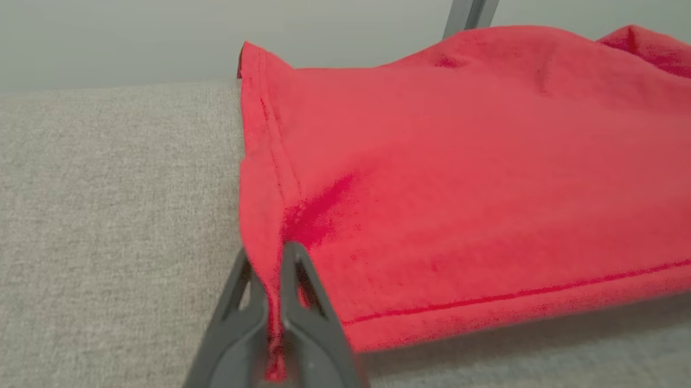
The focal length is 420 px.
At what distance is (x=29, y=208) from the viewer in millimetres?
149

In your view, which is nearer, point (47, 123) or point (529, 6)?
point (47, 123)

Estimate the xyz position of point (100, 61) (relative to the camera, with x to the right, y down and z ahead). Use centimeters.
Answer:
(-29.1, -16.0, 47.9)

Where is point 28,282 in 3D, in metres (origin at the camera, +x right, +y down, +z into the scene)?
(-0.104, 0.029, 0.123)

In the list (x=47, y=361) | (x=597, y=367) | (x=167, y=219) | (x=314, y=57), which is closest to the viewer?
(x=47, y=361)

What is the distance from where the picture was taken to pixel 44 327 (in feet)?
0.37

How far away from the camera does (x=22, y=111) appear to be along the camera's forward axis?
213mm

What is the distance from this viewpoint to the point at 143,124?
208 mm

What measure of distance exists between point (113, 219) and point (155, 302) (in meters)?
0.04

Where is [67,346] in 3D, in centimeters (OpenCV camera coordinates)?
(-7.9, 4.4, 10.8)

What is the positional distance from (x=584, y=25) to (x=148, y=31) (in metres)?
0.57

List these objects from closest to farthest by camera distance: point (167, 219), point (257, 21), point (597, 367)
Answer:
point (597, 367) < point (167, 219) < point (257, 21)

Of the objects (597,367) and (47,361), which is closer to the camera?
(47,361)

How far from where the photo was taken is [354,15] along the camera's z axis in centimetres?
53.2

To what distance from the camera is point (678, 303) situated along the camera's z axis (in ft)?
0.48

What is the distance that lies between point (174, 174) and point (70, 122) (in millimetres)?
82

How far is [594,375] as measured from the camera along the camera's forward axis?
0.404 feet

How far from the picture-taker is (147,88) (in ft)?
0.80

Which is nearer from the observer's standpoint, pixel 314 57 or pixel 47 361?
pixel 47 361

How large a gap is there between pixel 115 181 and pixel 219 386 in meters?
0.13

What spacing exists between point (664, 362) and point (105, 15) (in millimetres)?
543

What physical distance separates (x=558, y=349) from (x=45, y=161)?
0.694 feet

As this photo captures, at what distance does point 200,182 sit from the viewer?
170mm
